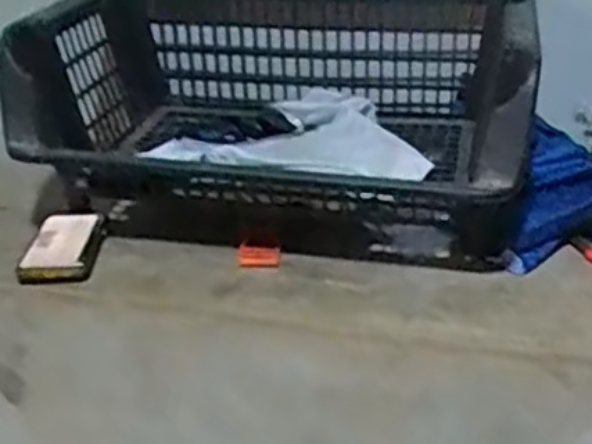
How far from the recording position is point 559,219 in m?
1.001

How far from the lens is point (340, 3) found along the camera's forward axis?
47.48 inches

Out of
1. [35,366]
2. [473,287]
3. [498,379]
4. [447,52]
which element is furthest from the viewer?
[447,52]

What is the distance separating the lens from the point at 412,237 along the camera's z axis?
0.998m

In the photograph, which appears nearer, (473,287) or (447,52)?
(473,287)

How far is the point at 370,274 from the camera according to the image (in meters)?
0.972

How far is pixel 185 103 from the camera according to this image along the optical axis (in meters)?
1.322

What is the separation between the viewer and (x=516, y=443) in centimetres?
86.0

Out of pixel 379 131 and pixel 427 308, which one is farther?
pixel 379 131

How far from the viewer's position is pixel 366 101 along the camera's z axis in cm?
121.3

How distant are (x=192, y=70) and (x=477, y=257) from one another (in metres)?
0.542

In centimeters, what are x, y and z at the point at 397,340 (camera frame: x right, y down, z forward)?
(10.5, 12.3, 86.9)

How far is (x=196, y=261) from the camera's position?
1.018m

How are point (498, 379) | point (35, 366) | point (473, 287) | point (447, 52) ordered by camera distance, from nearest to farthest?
point (498, 379) < point (473, 287) < point (35, 366) < point (447, 52)

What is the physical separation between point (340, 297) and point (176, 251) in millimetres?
240

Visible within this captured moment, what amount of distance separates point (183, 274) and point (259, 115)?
0.949 feet

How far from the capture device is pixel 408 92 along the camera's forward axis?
121.2 centimetres

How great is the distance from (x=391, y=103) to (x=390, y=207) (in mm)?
311

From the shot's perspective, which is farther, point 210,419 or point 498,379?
point 210,419

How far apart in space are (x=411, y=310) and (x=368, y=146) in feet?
0.883

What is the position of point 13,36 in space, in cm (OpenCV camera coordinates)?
(-33.5, -21.9, 101.5)

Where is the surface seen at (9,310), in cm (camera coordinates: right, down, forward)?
(-32.7, 10.1, 97.5)

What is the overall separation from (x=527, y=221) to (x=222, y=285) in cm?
37.2
